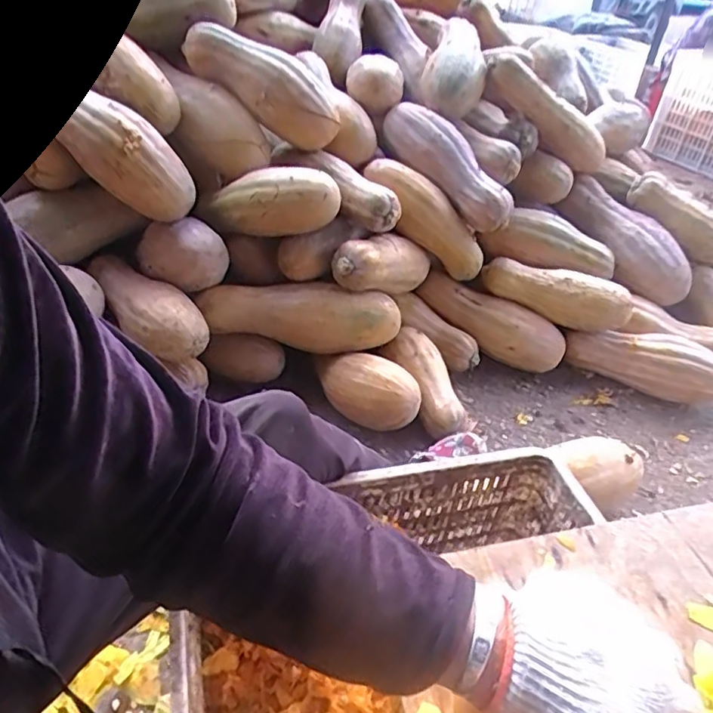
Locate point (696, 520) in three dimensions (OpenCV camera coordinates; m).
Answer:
(0.356, 0.171, 0.605)

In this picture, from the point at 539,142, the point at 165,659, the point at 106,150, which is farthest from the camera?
the point at 539,142

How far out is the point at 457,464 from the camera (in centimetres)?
76.0

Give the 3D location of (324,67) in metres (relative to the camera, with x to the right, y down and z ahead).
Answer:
(-0.066, -0.598, 1.196)

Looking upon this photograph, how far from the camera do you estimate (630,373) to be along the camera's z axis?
4.115 ft

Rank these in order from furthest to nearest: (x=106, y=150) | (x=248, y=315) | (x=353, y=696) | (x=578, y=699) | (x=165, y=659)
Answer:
(x=248, y=315)
(x=106, y=150)
(x=165, y=659)
(x=353, y=696)
(x=578, y=699)

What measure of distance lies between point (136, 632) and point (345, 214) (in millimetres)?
799

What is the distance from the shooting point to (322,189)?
1005mm

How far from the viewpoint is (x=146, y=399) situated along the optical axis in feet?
0.982

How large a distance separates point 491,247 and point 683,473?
58.9 cm

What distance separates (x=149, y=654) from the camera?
2.561ft

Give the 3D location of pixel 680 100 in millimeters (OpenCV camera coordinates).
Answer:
(815, -644, 1452)

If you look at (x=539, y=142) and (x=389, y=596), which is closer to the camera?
(x=389, y=596)

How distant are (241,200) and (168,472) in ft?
2.637

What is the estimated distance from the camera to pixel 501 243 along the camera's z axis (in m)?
1.227

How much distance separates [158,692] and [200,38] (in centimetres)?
104.6

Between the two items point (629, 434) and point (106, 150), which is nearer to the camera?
point (106, 150)

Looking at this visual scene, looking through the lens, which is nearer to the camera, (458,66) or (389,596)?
(389,596)

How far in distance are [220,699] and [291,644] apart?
48.1cm

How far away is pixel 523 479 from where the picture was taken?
81.2cm

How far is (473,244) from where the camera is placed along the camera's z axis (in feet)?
3.944

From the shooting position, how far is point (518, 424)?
3.936 feet

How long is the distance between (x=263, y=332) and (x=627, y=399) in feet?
2.666
